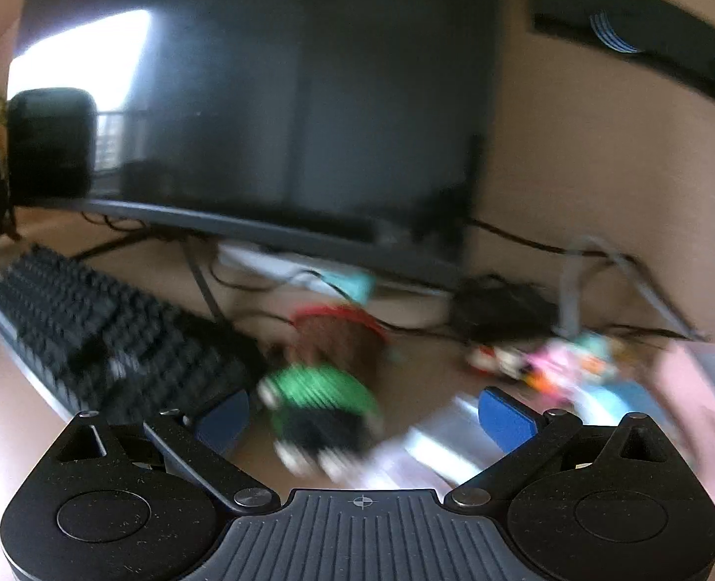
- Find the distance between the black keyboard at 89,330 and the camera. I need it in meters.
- roughly 0.249 meters
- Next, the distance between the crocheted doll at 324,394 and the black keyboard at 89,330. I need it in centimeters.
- roughly 20.8 centimeters
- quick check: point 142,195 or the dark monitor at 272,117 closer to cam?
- the dark monitor at 272,117
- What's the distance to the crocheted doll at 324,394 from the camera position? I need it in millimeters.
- roughly 218 millimeters
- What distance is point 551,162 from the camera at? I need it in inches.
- roughly 12.3 inches
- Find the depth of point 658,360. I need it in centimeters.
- roughly 25.8 centimeters
